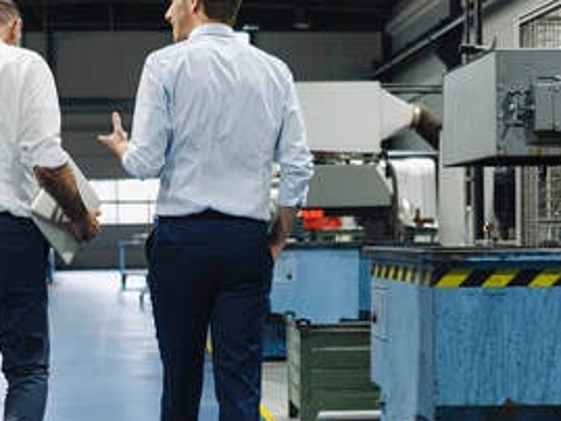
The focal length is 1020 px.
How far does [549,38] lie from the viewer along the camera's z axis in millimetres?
5846

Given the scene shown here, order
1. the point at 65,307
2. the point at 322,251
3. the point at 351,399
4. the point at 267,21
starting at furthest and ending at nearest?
1. the point at 267,21
2. the point at 65,307
3. the point at 322,251
4. the point at 351,399

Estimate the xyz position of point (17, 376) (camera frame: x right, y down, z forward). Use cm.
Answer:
(-79, 50, 308)

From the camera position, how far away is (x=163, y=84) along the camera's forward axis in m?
2.90

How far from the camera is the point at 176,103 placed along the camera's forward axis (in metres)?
2.91

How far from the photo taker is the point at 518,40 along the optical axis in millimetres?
5836

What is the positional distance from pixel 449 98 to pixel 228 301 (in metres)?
1.25

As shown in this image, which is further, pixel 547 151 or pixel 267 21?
pixel 267 21

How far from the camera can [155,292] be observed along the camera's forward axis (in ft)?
9.76

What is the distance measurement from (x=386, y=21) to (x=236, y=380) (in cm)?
1922

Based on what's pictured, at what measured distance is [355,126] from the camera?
6682 mm

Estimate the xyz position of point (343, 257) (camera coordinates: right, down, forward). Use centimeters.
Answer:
(37, 27, 621)

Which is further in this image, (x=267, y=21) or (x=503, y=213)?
(x=267, y=21)

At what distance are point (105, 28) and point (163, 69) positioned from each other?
62.8 feet

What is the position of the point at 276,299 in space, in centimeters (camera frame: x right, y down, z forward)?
(-3, 54, 639)

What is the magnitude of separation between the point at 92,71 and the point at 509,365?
19.2 meters

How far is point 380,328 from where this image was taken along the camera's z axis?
3.70 m

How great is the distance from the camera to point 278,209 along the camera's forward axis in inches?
119

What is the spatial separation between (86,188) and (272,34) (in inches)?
729

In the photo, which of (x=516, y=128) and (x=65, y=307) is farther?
(x=65, y=307)

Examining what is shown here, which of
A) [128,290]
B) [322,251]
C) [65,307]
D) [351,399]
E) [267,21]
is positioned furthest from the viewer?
[267,21]

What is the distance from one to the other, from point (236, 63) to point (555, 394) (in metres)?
1.37

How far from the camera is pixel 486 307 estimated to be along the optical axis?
3.15m
